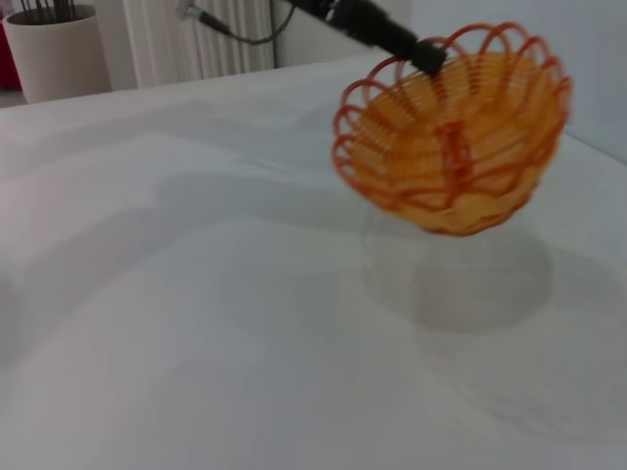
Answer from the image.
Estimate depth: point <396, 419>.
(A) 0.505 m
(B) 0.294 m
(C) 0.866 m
B
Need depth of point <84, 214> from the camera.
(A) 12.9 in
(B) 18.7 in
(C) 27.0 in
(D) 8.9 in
B
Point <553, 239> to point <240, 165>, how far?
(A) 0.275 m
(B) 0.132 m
A
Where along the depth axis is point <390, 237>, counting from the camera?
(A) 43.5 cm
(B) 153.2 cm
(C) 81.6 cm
A
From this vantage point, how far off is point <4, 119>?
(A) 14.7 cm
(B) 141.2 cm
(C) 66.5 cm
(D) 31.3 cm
C
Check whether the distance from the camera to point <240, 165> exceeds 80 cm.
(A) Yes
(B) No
B
